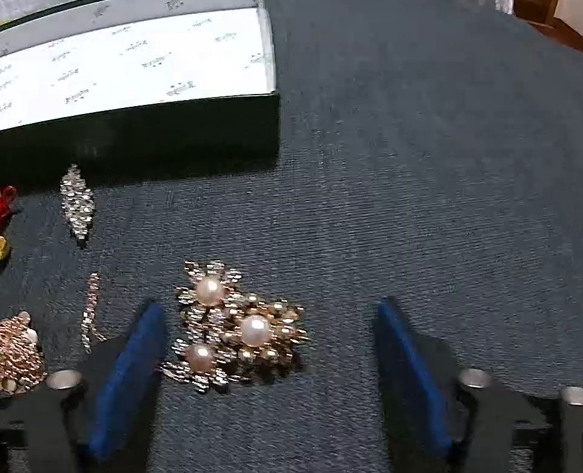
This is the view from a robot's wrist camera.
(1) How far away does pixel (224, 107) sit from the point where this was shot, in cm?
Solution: 14.5 cm.
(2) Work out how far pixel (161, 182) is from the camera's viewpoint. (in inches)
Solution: 6.5 in.
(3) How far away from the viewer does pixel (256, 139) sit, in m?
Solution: 0.163 m.
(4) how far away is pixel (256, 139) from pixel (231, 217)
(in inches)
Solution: 1.5 in.
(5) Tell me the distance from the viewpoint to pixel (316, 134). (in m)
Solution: 0.187 m.
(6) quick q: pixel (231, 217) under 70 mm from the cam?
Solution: No.
